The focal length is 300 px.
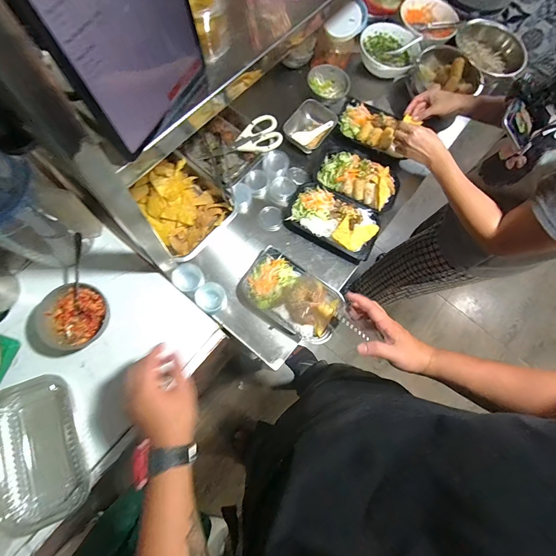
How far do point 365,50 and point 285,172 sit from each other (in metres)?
0.481

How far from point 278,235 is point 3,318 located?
1.882 feet

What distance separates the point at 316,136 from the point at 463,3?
0.708m

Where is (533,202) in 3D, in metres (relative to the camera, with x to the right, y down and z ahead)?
(0.437, -0.129, 0.511)

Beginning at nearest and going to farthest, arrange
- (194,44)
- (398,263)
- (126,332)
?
(194,44) → (126,332) → (398,263)

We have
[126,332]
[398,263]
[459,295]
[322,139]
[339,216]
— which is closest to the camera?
[126,332]

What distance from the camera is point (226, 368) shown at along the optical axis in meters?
1.466

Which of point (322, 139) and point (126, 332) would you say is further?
point (322, 139)

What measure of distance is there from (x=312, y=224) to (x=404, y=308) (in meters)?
1.121

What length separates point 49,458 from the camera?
1.689 ft

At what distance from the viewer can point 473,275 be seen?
0.800 m

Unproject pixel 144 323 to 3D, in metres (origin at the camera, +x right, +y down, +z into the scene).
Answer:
(-0.266, 0.090, 0.604)

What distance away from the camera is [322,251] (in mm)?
736

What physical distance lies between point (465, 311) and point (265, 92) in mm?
1522

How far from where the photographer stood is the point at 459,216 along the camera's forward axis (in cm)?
65.1

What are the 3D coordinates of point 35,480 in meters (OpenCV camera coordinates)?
(-0.395, 0.329, 0.496)

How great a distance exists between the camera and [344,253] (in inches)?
28.10

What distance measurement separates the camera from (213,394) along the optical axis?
4.772 feet

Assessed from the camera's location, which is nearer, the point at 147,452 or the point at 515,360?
the point at 147,452

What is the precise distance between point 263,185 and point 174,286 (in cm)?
34.0

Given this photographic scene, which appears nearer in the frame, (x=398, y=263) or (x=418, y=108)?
(x=418, y=108)

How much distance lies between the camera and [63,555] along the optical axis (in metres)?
0.798

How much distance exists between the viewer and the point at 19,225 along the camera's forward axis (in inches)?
18.51
